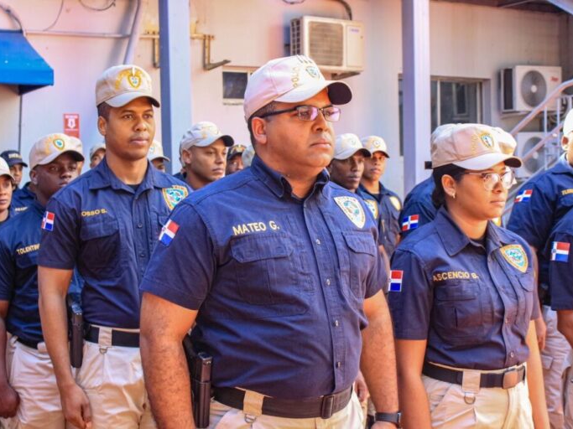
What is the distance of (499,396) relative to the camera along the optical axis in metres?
3.15

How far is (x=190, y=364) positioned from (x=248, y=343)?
0.71 feet

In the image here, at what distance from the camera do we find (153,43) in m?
9.44

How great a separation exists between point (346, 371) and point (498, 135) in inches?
54.6

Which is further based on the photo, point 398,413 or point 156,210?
point 156,210

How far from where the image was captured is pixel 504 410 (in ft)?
10.3

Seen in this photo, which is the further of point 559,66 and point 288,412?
point 559,66

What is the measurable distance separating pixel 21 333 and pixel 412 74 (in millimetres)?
6245

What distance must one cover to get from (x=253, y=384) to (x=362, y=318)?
0.45m

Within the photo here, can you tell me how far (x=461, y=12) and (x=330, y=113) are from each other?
981cm

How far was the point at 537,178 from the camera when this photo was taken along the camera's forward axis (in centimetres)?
533

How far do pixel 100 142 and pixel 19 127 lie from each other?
0.95m

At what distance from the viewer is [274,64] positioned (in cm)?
260

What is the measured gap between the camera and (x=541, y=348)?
16.7 feet

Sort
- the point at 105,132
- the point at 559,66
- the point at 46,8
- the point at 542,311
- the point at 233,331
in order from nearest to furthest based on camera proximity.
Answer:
the point at 233,331
the point at 105,132
the point at 542,311
the point at 46,8
the point at 559,66

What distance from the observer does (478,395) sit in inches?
124

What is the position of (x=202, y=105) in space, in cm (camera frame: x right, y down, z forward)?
(-101, -132, 975)

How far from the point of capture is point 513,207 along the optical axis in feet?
17.8

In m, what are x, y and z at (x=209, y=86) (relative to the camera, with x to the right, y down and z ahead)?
(-0.93, -1.55, 9.81)

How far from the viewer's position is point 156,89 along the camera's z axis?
941 centimetres

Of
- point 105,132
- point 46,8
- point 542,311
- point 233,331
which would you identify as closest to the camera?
point 233,331

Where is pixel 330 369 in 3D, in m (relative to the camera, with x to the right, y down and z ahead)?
(0.13, 0.48, 2.50)

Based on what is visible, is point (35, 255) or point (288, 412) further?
point (35, 255)
